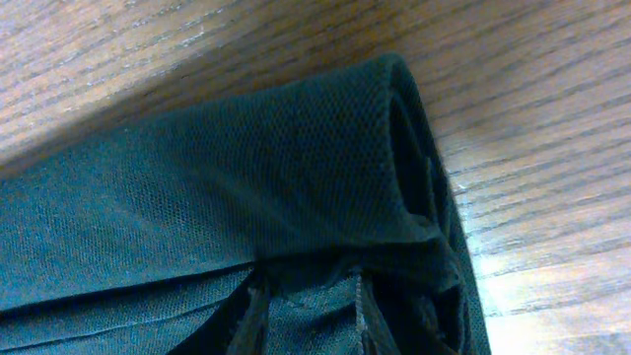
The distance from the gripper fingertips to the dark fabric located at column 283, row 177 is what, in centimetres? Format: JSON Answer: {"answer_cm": 4.0}
